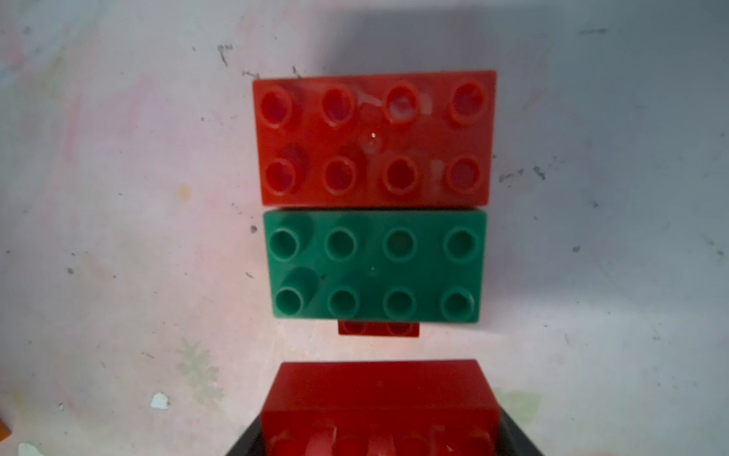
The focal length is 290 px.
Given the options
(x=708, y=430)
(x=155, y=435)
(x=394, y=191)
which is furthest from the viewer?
(x=155, y=435)

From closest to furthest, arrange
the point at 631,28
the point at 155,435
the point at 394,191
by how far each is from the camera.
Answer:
the point at 394,191 → the point at 631,28 → the point at 155,435

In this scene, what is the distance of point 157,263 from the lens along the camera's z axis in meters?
0.137

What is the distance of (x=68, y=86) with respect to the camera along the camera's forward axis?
127 millimetres

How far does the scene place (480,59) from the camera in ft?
0.349

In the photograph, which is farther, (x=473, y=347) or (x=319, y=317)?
(x=473, y=347)

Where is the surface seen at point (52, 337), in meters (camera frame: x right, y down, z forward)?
(-0.162, 0.053, 0.151)

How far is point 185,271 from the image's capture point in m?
0.136

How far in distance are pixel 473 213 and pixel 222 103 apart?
0.105 meters

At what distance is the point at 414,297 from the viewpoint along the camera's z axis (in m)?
0.080

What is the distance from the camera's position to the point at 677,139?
0.339 ft

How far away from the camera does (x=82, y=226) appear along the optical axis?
5.42 inches

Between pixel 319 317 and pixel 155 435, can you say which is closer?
pixel 319 317

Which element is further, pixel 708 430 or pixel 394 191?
pixel 708 430

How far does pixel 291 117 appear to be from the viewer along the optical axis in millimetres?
76

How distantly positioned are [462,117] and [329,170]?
0.035 m

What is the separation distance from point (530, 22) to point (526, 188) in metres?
0.053

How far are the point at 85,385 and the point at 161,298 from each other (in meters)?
0.072

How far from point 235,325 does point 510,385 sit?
13.1 centimetres

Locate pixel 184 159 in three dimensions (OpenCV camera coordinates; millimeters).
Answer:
(-76, -26, 126)

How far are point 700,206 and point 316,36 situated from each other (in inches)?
6.10

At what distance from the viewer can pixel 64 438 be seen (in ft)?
0.538

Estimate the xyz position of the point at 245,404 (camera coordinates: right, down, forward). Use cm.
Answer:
(-6.1, 8.5, 14.6)
